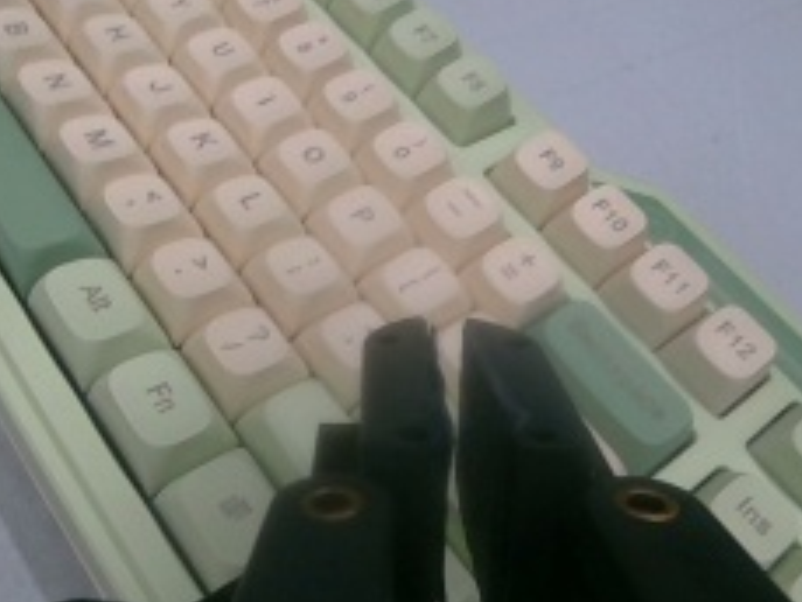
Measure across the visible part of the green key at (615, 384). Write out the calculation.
Actual span ~ 3.4 cm
Opposite edges: (558, 313), (670, 452)
Apparent span = sqrt((670 - 558)**2 + (452 - 313)**2) = 179 px
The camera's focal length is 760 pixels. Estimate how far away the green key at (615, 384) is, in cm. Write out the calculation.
Depth = focal length * actual span / apparent span = 760 * 3.4 / 179 = 14.4 cm
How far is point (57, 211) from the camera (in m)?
0.146
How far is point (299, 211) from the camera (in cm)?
16.2
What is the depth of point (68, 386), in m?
0.134
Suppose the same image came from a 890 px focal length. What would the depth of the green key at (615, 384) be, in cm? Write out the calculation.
Depth = focal length * actual span / apparent span = 890 * 3.4 / 179 = 16.9 cm
